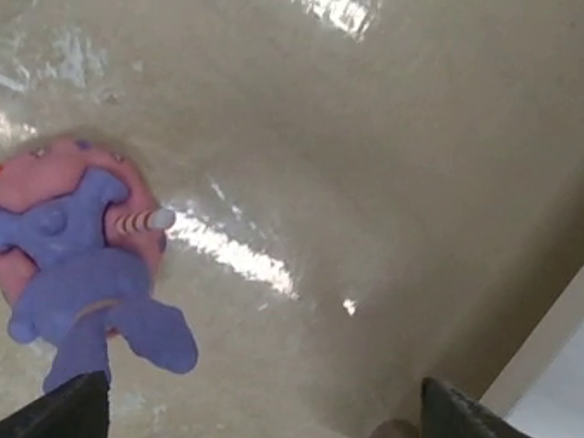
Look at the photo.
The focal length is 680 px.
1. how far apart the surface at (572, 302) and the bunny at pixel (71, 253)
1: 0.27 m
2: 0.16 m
2
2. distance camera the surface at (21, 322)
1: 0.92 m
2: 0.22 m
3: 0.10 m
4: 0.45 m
2
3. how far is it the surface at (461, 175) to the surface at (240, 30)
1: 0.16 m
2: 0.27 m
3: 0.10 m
3
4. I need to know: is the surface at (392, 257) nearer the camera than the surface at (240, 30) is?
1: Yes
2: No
2
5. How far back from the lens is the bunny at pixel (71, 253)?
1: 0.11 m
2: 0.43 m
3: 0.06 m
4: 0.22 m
4
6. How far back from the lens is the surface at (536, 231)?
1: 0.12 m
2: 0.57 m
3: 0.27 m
3
